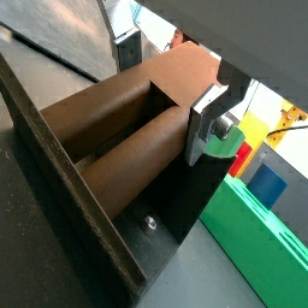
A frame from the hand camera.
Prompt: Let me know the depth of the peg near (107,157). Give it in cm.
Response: 10.3 cm

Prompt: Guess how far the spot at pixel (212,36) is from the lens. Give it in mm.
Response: 72 mm

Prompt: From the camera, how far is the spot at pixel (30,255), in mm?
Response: 80 mm

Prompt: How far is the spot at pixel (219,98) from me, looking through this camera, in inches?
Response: 4.1 in

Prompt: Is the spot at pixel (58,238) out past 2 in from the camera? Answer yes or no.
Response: Yes

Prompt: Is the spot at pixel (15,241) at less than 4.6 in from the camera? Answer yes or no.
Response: Yes

